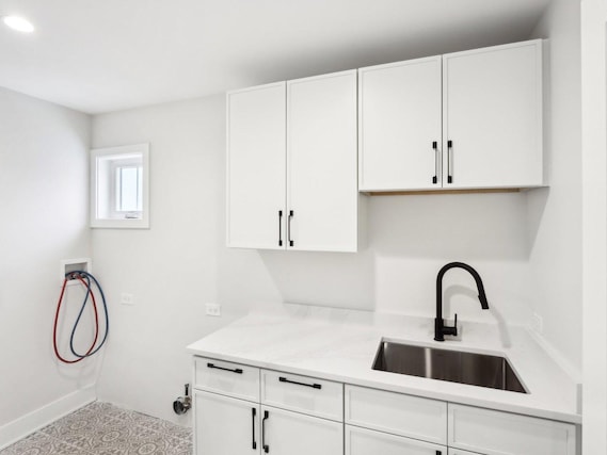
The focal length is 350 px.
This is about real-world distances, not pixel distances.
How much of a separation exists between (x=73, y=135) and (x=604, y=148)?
10.8ft

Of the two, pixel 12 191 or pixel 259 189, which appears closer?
pixel 259 189

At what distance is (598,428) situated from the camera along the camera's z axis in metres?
0.68

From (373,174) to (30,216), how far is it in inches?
96.5

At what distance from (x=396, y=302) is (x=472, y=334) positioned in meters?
0.42

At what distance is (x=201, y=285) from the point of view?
2.57m

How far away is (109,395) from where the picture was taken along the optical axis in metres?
2.89

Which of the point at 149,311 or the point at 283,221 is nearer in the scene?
the point at 283,221

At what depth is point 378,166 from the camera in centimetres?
178

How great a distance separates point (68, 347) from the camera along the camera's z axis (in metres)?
2.78

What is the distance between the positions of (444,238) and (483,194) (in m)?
0.31

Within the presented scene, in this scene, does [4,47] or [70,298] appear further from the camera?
[70,298]

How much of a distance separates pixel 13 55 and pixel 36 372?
2161mm

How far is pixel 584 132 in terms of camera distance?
744 mm

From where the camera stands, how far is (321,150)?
73.7 inches

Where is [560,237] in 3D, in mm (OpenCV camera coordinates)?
(1022, 38, 1438)

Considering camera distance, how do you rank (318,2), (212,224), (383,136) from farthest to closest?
(212,224)
(383,136)
(318,2)

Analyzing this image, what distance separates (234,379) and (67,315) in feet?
6.12

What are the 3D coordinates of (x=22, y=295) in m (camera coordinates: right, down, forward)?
(-2.01, 0.49, 2.43)

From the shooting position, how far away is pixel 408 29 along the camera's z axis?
1.71 metres

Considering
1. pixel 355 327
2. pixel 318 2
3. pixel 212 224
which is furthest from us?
pixel 212 224

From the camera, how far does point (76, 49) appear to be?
183 cm

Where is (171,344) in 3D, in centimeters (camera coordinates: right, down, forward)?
(-102, 90, 265)
